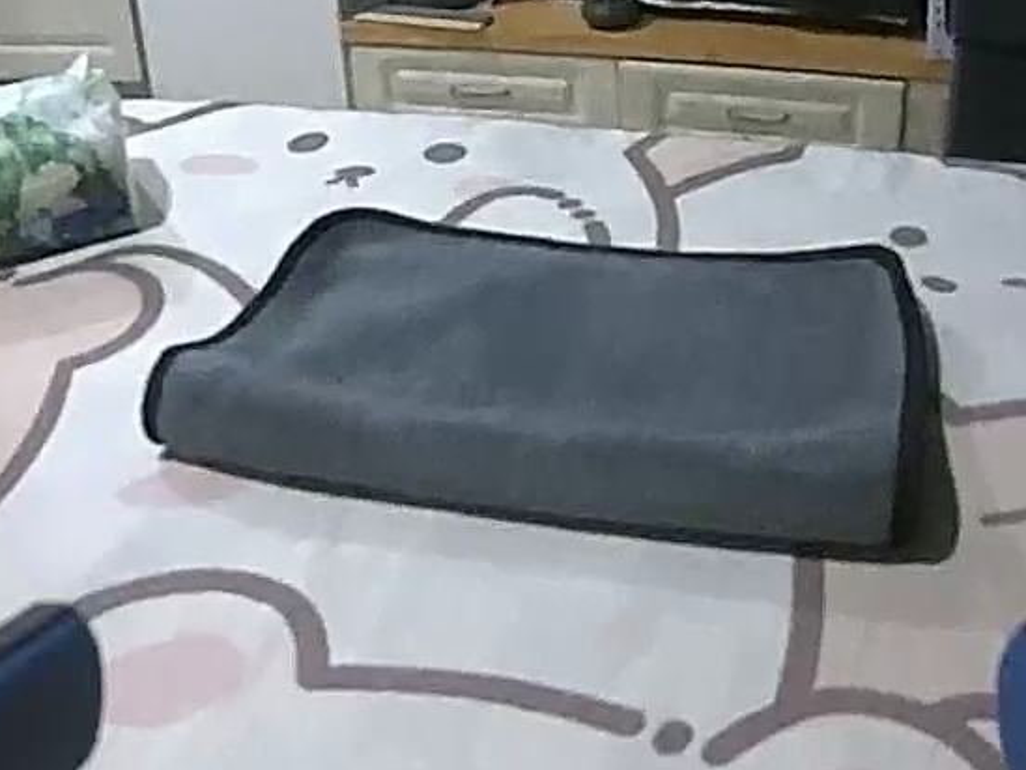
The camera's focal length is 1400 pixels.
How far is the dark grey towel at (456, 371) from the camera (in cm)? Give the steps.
True span: about 31.1 cm
Opposite edges: (171, 352), (939, 405)
Apparent span = sqrt((939 - 171)^2 + (405 - 352)^2) = 770 px
Depth = focal length * true span / apparent span = 1400 * 31.1 / 770 = 56.5 cm
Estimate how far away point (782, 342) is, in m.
0.583
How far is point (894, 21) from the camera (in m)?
2.279
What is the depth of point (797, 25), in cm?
233.6
